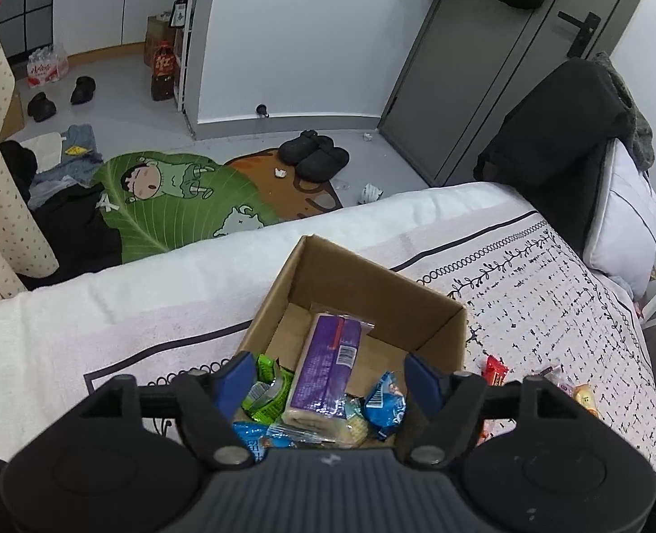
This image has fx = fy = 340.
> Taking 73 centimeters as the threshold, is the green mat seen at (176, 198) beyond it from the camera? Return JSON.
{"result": true}
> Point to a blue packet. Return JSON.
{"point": [386, 405]}
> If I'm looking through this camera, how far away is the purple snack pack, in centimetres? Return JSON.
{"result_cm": 26.3}
